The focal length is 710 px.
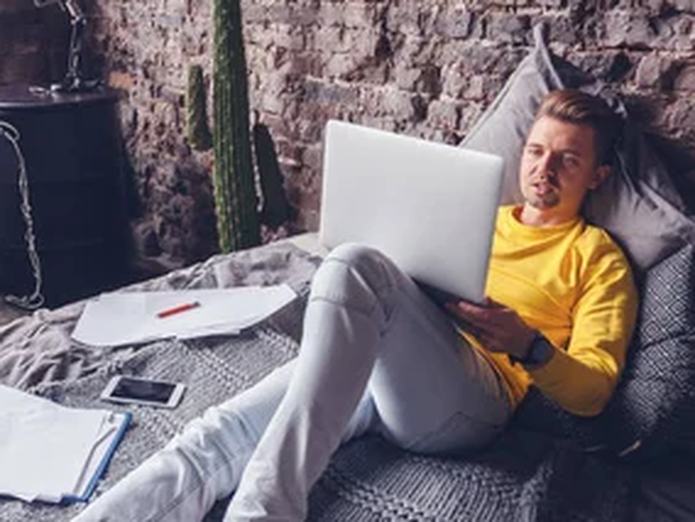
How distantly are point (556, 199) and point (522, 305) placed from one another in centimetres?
22

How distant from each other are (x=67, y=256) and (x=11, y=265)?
228 millimetres

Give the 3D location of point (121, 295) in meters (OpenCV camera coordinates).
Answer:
(-0.56, 0.08, 1.73)

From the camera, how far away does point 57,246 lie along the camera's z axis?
2639 millimetres

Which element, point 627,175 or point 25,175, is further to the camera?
point 25,175

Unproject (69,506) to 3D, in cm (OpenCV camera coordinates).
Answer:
(-42, 37, 107)

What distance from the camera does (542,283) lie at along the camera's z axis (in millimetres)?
1410

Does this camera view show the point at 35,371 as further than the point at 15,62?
No

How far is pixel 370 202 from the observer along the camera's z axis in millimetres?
1221

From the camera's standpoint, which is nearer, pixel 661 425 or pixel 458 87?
pixel 661 425

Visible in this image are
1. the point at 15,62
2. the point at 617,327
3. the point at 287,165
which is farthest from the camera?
the point at 15,62

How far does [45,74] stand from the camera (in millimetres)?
3123

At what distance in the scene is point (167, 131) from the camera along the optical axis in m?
2.88

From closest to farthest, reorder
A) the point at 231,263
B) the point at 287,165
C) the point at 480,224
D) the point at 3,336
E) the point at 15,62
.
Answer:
the point at 480,224
the point at 3,336
the point at 231,263
the point at 287,165
the point at 15,62

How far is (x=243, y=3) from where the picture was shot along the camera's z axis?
2.41 meters

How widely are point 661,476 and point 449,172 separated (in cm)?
66

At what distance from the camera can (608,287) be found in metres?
1.34

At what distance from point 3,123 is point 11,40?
0.77 metres

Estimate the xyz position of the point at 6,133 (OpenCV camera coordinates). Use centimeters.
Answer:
(-120, -45, 243)

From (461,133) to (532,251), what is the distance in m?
0.58

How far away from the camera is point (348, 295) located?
1086mm

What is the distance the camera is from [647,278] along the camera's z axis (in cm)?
137

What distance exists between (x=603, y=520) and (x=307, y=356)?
0.51 m
